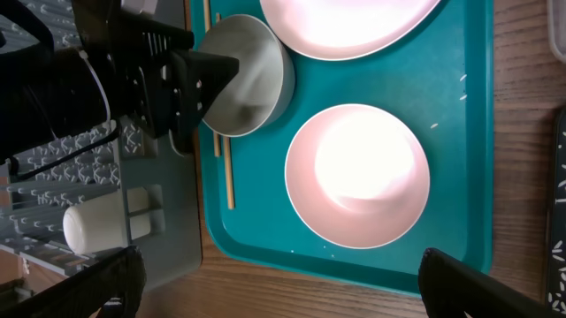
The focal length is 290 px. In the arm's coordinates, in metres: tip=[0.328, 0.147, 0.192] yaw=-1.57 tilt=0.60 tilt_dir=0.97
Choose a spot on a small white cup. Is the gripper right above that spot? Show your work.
Small white cup: pixel (91, 219)
Going straight down, the gripper lands at: (384, 178)
Offset right in the image ≈ -0.298 m
Offset up in the image ≈ -0.060 m
Image right, in the arm's axes = (cos(yaw), sin(yaw)) = (cos(-1.57), sin(-1.57)) = (0.001, -1.000)
Image up, in the arm's axes = (-sin(yaw), cos(yaw)) = (1.000, 0.001)
Move = offset right × image right + offset up × image up = -0.298 × (0.001, -1.000) + (-0.060) × (1.000, 0.001) = (-0.060, 0.298) m
New position = tip + move = (0.328, 0.147) + (-0.060, 0.298) = (0.268, 0.445) m
Length of the move = √((-0.060)² + 0.298²) = 0.304 m
Lined up (within 0.02 m)? 0.304 ≥ 0.02, so no
